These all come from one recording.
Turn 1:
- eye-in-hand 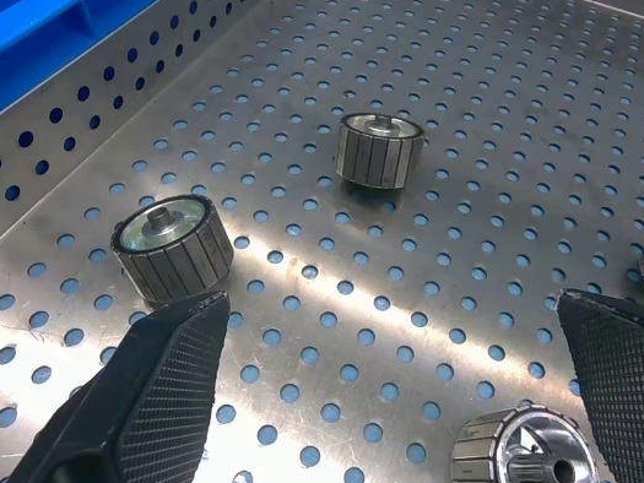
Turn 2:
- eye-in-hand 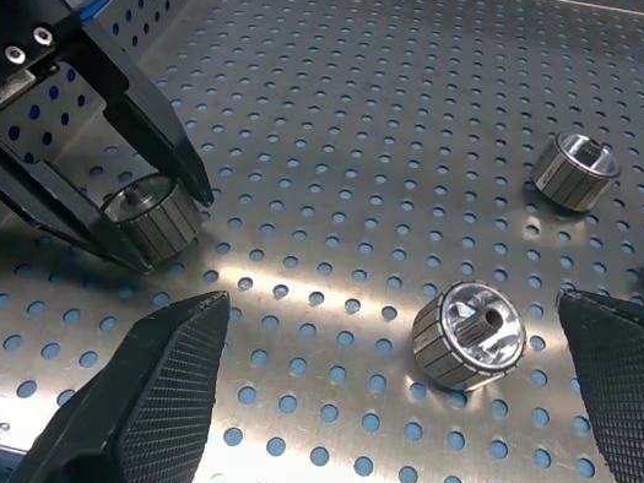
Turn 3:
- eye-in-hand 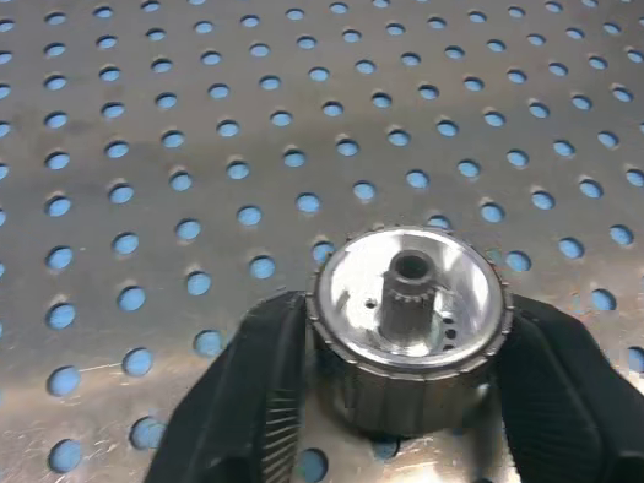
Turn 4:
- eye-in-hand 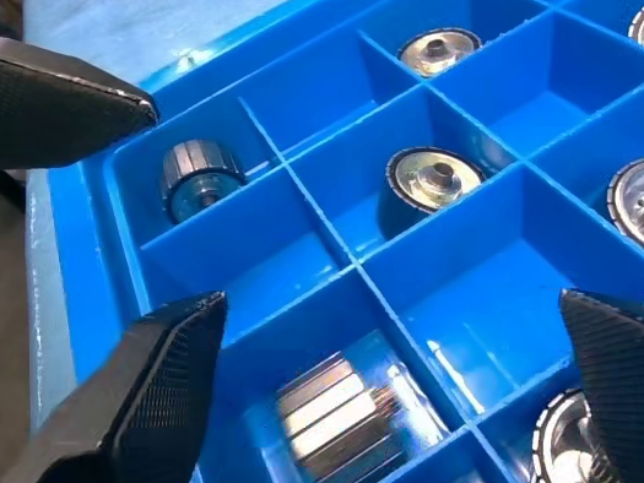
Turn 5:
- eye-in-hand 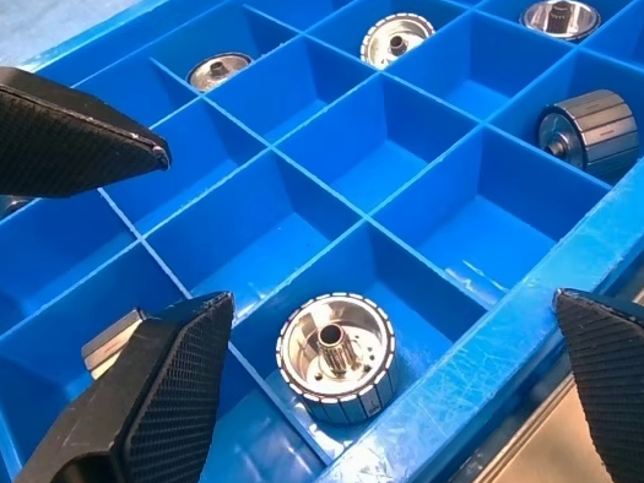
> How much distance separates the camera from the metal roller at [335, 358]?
5.6 inches.
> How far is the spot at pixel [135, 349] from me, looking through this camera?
2.9 inches.
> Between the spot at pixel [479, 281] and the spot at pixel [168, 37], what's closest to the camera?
The spot at pixel [479, 281].
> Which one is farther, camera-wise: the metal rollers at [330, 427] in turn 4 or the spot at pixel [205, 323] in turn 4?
The metal rollers at [330, 427] in turn 4.
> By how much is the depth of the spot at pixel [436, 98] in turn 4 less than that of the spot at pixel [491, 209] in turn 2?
3.4 inches.
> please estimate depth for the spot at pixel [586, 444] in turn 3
2.4 inches.
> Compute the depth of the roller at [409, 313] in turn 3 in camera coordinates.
3.2 inches.
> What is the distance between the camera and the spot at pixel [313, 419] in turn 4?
4.8 inches.
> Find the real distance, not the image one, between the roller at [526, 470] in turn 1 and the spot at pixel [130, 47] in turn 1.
9.2 inches.
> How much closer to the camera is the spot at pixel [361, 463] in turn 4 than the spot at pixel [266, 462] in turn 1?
1.6 inches.
